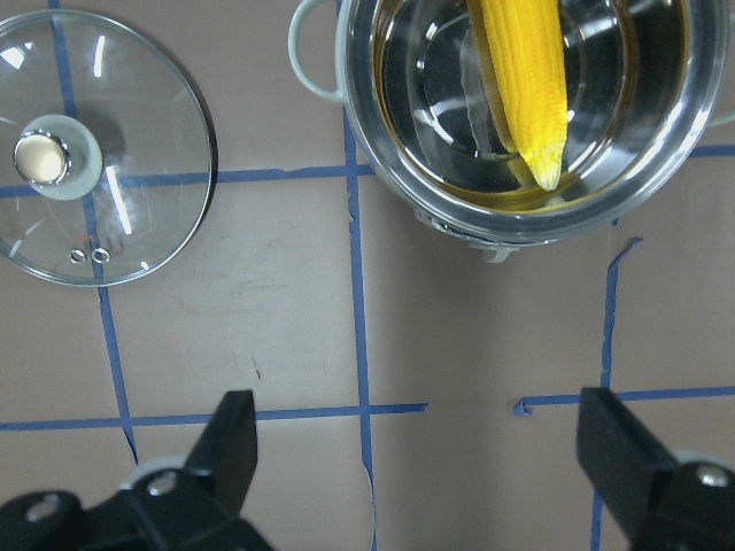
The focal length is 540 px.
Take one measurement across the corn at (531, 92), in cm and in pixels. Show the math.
Physical span ≈ 6.1 cm
Edge pixels: (489, 97), (565, 88)
Apparent span = √((565 − 489)² + (97 − 88)²) = 77 px
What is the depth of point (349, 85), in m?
0.343
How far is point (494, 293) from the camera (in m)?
0.511
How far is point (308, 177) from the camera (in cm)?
48.4
